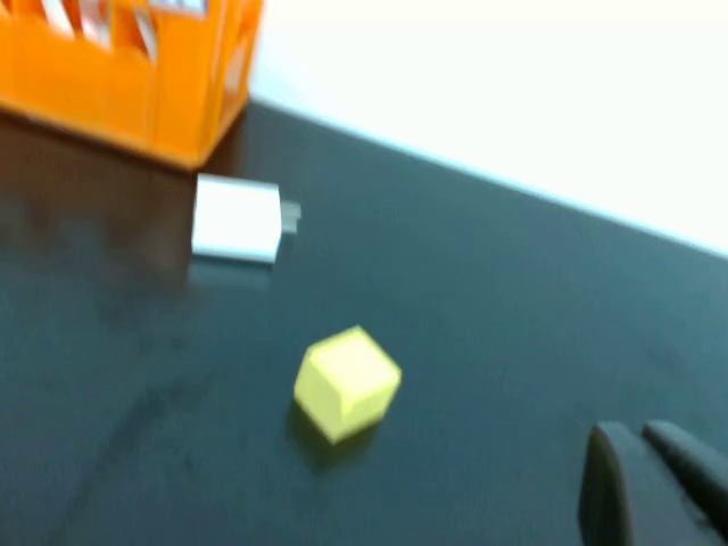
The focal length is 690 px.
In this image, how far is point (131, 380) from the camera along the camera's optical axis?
0.355 metres

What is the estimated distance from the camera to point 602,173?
631 mm

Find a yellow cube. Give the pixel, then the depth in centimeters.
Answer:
(347, 380), 35.1 centimeters

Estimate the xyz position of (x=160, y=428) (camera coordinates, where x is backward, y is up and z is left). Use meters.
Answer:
(-0.340, -0.069, 0.098)

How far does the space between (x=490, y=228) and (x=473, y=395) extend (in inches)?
7.61

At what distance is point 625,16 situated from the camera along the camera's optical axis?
53.7 centimetres

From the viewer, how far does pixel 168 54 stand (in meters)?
0.447

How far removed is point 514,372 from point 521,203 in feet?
0.720

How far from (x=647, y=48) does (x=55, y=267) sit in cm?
46.6

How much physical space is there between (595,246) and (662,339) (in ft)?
0.359

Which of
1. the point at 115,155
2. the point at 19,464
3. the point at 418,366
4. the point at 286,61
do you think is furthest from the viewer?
the point at 286,61

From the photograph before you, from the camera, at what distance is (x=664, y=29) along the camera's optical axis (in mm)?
540

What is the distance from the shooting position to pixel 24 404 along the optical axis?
32.7 cm

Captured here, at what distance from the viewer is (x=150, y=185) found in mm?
480

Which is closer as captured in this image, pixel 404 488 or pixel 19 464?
pixel 19 464

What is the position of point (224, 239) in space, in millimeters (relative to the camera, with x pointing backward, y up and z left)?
(-436, 31, 87)

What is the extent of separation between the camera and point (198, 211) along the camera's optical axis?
43.2 centimetres

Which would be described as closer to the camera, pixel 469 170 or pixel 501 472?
pixel 501 472
